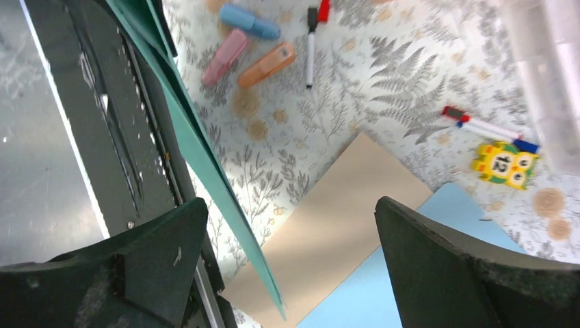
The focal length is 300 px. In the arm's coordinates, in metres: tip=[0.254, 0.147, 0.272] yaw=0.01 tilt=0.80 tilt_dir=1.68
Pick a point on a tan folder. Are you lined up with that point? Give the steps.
Tan folder: pixel (319, 246)
Where the gripper would land if lowered straight down: (311, 164)
Offset right in the image ≈ 0.011 m
Offset up in the image ≈ -0.115 m
Image right, in the arm's axes = (cos(yaw), sin(yaw)) = (cos(0.01), sin(0.01)) = (1.000, 0.010)
Image up, in the arm's axes = (-sin(yaw), cos(yaw)) = (-0.010, 1.000)
Move = offset right × image right + offset up × image up = 0.011 × (1.000, 0.010) + (-0.115) × (-0.010, 1.000) = (0.012, -0.115) m
Target = tip + move = (0.254, 0.147) + (0.012, -0.115) = (0.266, 0.032) m
Length of the move = √(0.012² + (-0.115)²) = 0.116 m
Lined up (within 0.02 m)? 0.116 ≥ 0.02, so no
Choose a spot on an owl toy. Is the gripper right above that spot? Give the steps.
Owl toy: pixel (504, 164)
Where the gripper would land if lowered straight down: (311, 164)
Offset right in the image ≈ 0.248 m
Offset up in the image ≈ 0.003 m
Image right, in the arm's axes = (cos(yaw), sin(yaw)) = (cos(0.01), sin(0.01)) = (1.000, 0.010)
Image up, in the arm's axes = (-sin(yaw), cos(yaw)) = (-0.010, 1.000)
Move = offset right × image right + offset up × image up = 0.248 × (1.000, 0.010) + 0.003 × (-0.010, 1.000) = (0.248, 0.005) m
Target = tip + move = (0.254, 0.147) + (0.248, 0.005) = (0.502, 0.152) m
Length of the move = √(0.248² + 0.005²) = 0.248 m
Lined up (within 0.02 m)? 0.248 ≥ 0.02, so no
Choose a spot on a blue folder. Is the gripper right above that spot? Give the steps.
Blue folder: pixel (359, 305)
Where the gripper would land if lowered straight down: (311, 164)
Offset right in the image ≈ 0.070 m
Offset up in the image ≈ -0.205 m
Image right, in the arm's axes = (cos(yaw), sin(yaw)) = (cos(0.01), sin(0.01)) = (1.000, 0.010)
Image up, in the arm's axes = (-sin(yaw), cos(yaw)) = (-0.010, 1.000)
Move = offset right × image right + offset up × image up = 0.070 × (1.000, 0.010) + (-0.205) × (-0.010, 1.000) = (0.072, -0.204) m
Target = tip + move = (0.254, 0.147) + (0.072, -0.204) = (0.326, -0.057) m
Length of the move = √(0.072² + (-0.204)²) = 0.216 m
Lined up (within 0.02 m)? 0.216 ≥ 0.02, so no
